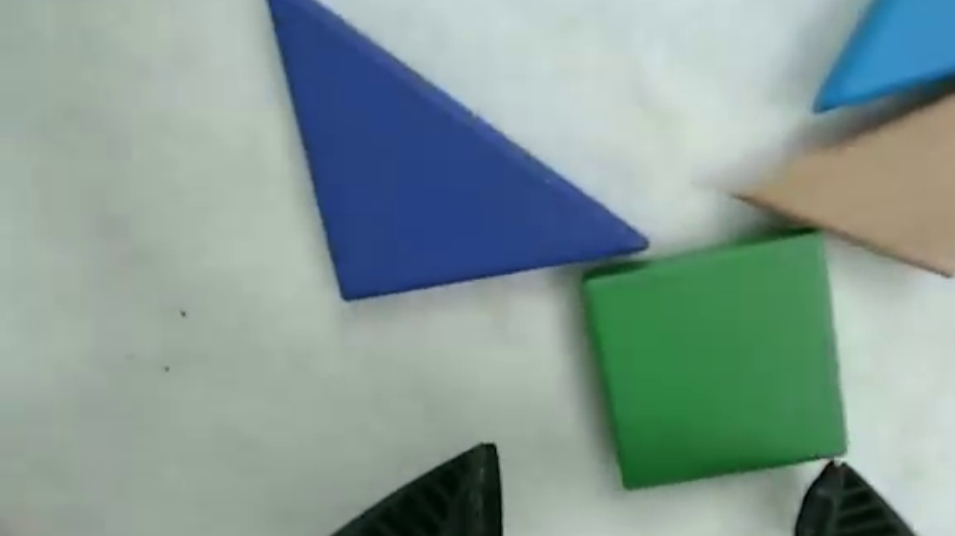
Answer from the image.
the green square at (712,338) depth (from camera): 11.1 centimetres
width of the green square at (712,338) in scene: 3.4 centimetres
